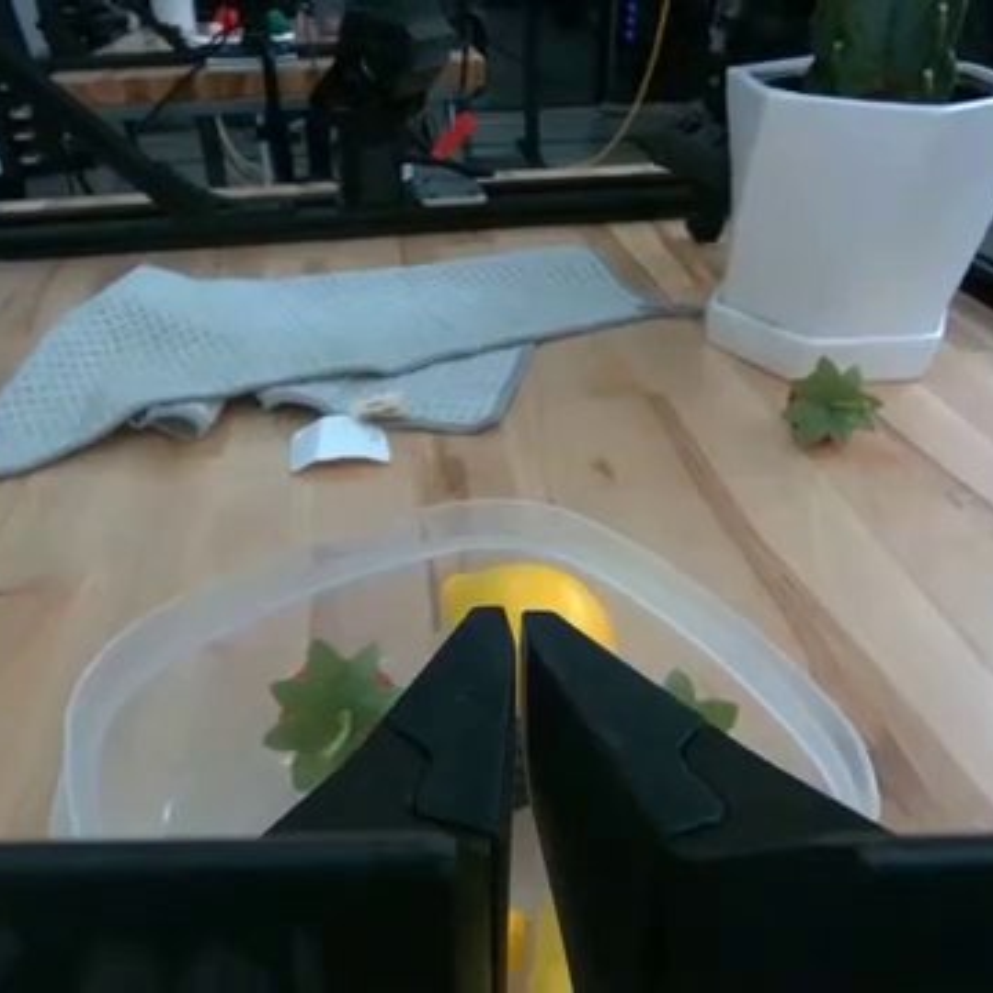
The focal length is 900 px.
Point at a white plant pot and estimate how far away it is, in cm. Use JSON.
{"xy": [870, 177], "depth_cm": 40.5}
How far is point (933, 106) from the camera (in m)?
0.385
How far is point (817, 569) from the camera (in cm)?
33.8
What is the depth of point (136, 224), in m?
0.694
